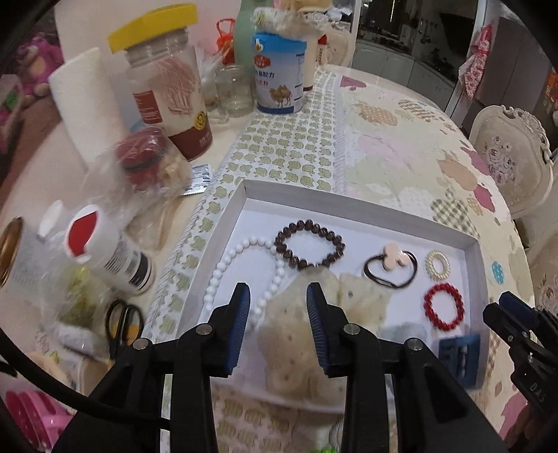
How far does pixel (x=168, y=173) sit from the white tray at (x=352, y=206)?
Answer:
About 22.8 cm
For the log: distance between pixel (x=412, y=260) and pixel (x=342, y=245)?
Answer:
About 9.4 cm
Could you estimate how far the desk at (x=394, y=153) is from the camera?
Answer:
About 33.4 cm
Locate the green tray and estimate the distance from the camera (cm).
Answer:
I can't see the green tray here.
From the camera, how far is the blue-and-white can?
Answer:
About 31.4 cm
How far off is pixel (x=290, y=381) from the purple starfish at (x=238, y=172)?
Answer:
I can't tell, because I don't see any purple starfish.
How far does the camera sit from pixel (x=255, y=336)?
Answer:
About 18.7 cm
